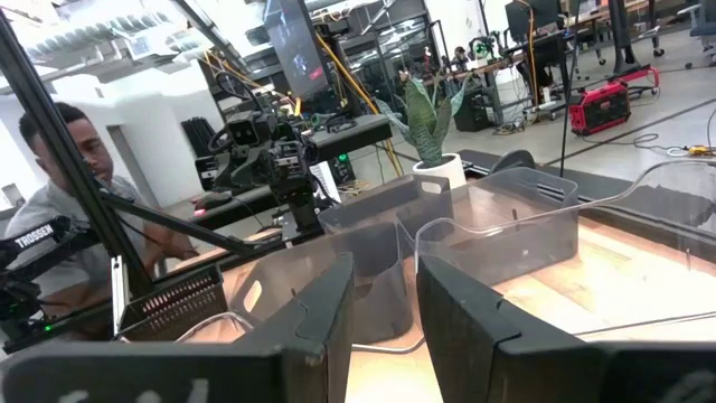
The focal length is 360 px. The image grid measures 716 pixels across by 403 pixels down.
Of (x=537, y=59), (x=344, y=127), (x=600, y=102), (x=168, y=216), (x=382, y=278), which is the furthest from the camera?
(x=537, y=59)

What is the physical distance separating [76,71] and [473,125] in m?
4.499

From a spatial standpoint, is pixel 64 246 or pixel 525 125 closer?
pixel 64 246

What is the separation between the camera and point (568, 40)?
11.225 ft

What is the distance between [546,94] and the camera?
11.850 ft

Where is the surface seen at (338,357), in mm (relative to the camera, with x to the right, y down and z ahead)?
(-4, 29, 67)

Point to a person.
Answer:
(56, 213)

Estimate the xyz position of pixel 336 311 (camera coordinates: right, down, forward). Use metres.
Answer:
(-0.004, 0.021, 0.069)

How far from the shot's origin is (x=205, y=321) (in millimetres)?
555

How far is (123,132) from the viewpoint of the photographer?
436.3 cm

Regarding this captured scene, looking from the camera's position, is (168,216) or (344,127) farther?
(344,127)

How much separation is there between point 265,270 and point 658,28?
4.825 metres

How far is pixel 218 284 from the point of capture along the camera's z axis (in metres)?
0.560

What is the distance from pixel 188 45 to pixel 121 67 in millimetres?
865

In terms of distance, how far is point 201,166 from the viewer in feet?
1.939

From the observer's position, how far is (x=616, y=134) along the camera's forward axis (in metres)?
2.785

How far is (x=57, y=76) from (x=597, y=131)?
549.1 cm

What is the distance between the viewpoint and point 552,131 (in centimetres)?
326.6
